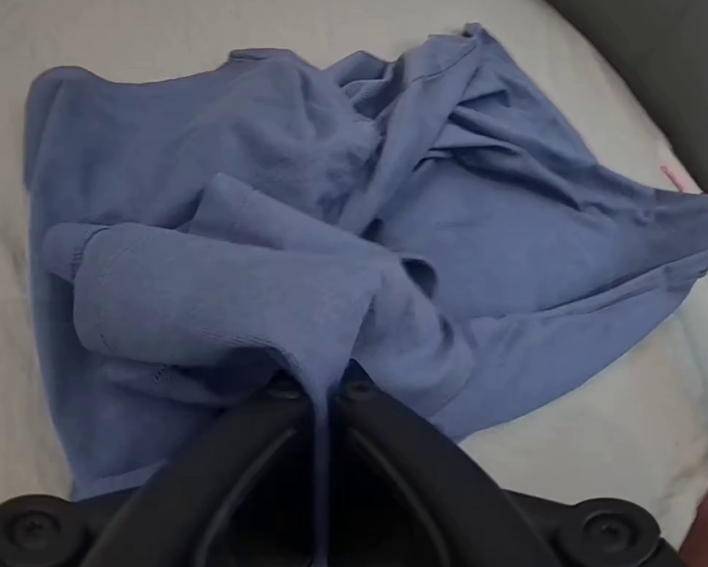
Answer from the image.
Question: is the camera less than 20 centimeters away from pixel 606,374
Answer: No.

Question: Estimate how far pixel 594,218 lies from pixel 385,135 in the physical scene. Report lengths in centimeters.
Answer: 27.3 centimeters.

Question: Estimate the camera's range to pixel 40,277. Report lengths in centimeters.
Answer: 12.6 centimeters.

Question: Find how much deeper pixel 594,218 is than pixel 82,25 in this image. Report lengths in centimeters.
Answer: 18.2 centimeters.

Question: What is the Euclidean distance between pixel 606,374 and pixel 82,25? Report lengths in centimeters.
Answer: 46.4 centimeters.

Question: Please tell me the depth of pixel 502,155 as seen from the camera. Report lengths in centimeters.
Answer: 31.2 centimeters.

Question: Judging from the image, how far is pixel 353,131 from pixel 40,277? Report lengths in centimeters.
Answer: 16.2 centimeters.

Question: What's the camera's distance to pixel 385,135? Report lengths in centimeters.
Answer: 22.5 centimeters.

